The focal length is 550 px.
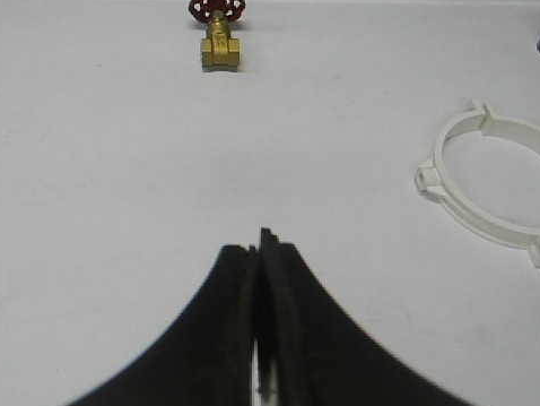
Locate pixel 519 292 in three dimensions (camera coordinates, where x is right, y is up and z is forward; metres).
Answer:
(0.171, -0.061, 0.395)

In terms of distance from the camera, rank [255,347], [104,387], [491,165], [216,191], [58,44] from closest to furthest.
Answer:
[104,387], [255,347], [216,191], [491,165], [58,44]

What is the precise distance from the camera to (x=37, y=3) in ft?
1.696

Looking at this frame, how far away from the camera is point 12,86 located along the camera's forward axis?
45.5cm

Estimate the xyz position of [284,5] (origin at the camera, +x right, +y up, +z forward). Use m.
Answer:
(0.015, 0.202, 0.553)

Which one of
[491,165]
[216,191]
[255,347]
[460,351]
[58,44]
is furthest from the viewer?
[58,44]

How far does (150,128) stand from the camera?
1.463 feet

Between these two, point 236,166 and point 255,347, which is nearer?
point 255,347

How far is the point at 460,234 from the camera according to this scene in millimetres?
418

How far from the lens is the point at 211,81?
0.482m

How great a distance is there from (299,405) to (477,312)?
0.346 metres

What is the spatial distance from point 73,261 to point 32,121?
0.442 feet

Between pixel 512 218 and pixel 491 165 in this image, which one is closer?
pixel 512 218

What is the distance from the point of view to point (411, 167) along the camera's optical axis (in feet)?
1.475

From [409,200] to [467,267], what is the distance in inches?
2.50

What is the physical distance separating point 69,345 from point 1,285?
0.205 feet

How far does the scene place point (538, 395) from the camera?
35.7 cm

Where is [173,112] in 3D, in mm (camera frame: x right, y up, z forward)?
(-81, 76, 458)

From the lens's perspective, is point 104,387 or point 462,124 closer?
point 104,387

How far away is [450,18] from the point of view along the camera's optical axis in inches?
22.25

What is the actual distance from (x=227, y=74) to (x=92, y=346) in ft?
0.849

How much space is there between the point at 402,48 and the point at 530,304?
0.868 ft

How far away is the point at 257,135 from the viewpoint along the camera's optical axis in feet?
1.487
